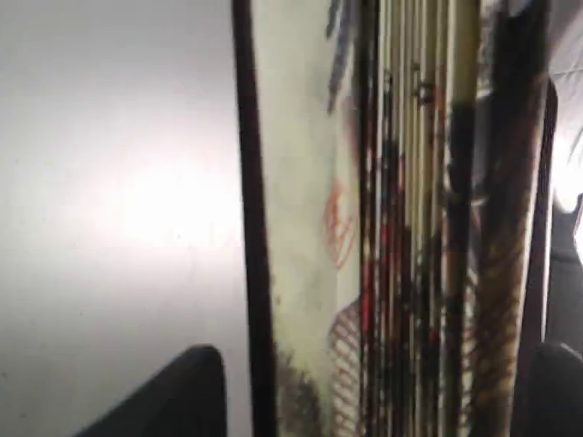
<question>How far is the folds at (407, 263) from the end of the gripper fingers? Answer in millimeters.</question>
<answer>34</answer>
